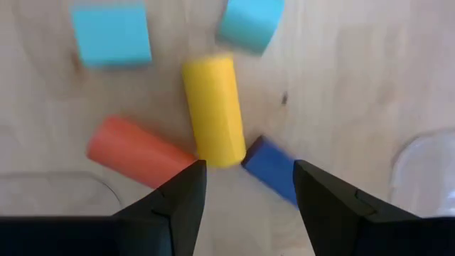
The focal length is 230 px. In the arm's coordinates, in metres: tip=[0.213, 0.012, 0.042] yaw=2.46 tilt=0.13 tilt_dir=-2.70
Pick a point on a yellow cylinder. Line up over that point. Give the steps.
Yellow cylinder: at (212, 110)
Where the gripper would land: (246, 151)
Gap right in the picture ≈ -0.018 m
Gap up in the picture ≈ 0.024 m
Picture right, in the arm's axes = (cos(yaw), sin(yaw)) = (cos(2.46), sin(2.46)) = (-0.777, 0.630)
Picture up, in the arm's axes = (-sin(yaw), cos(yaw)) = (-0.630, -0.777)
Move = gap right × picture right + gap up × picture up = -0.018 × (-0.777, 0.630) + 0.024 × (-0.630, -0.777) = (-0.001, -0.030) m
Target = tip + move = (0.213, 0.012) + (-0.001, -0.030) = (0.212, -0.018) m
Length of the move = √((-0.001)² + (-0.030)²) = 0.030 m
Lined up before the move (within 0.02 m)? 0.030 ≥ 0.02, so no
